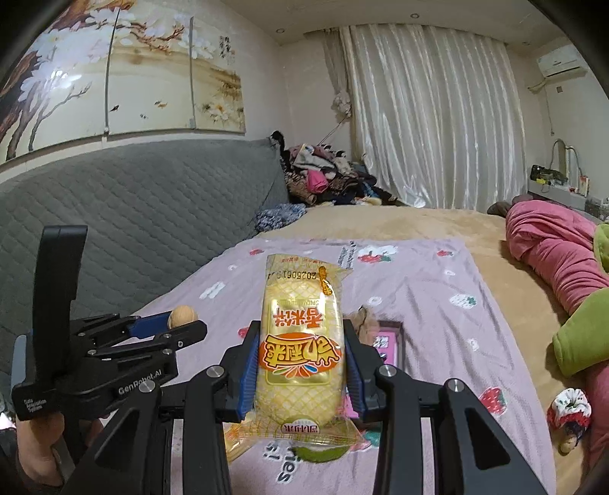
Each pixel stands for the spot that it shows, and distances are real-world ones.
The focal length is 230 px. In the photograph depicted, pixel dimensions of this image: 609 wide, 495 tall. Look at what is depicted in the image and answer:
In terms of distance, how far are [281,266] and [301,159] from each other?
203.2 cm

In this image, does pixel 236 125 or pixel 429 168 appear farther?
pixel 429 168

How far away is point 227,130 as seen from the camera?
1.439 meters

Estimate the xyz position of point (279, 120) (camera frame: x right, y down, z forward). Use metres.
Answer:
(-0.248, -1.585, 2.192)

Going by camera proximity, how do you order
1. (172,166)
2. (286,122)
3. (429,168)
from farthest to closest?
1. (286,122)
2. (429,168)
3. (172,166)

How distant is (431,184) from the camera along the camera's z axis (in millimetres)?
2137

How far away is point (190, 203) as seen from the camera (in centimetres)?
92.8

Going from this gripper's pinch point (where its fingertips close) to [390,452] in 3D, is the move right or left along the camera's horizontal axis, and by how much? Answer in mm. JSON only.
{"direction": "right", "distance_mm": 20}

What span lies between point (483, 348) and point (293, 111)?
9.644ft

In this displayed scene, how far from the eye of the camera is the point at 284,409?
0.268 ft

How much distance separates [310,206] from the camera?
1.803m

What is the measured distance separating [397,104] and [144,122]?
91.59 inches

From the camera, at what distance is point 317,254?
2.846 feet

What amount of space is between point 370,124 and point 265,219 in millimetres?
1753

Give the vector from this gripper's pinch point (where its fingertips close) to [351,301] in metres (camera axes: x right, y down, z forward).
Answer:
(0.120, 0.051, 0.440)

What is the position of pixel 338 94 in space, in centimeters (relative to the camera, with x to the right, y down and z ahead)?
(41.7, -195.4, 211.7)

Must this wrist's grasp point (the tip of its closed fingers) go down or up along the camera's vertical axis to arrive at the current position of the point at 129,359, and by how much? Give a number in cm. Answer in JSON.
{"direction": "down", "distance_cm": 2.0}

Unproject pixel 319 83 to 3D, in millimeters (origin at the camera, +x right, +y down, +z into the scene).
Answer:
(206, -2178, 2167)

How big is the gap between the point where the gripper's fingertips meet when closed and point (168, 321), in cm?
13.7

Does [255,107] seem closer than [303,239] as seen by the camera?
No

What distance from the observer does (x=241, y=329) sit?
53.5cm

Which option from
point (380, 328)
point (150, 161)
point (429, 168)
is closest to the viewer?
point (380, 328)

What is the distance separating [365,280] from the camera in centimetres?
65.4

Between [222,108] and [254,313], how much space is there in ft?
5.042

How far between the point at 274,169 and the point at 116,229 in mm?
1262

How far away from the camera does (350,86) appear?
2.006 metres

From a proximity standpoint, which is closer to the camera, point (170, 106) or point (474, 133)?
point (170, 106)
